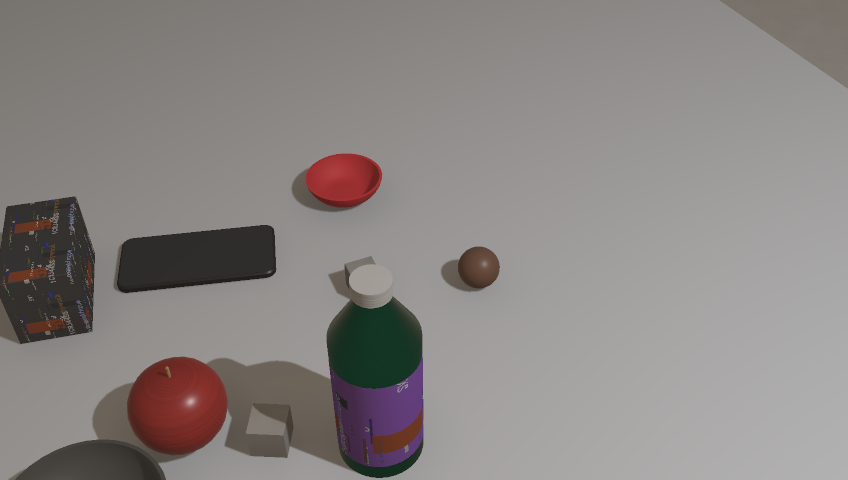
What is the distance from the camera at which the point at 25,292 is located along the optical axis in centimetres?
80.5

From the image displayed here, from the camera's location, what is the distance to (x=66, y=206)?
86.9 cm

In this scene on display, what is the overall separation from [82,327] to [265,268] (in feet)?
0.571

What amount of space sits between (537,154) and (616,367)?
1.028 ft

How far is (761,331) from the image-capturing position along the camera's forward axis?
0.848 metres

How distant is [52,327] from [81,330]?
0.081 feet

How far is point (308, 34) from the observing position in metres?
1.250

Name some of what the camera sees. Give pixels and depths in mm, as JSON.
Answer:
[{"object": "phone", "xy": [197, 258], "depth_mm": 913}, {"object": "ball", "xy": [478, 267], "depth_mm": 864}]

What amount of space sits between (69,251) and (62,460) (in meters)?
0.195

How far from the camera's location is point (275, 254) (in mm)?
924

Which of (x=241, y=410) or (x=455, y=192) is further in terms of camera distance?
(x=455, y=192)

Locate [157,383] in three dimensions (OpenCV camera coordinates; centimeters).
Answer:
(-20.5, 11.0, 71.8)

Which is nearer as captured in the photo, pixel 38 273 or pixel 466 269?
pixel 38 273

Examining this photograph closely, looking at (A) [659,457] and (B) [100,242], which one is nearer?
(A) [659,457]

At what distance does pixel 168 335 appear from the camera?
0.850 meters

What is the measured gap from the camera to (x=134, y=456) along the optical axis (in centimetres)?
71.8

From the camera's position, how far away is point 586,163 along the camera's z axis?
1036mm

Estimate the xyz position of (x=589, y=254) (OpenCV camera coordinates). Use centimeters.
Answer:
(16.4, 1.4, 92.6)
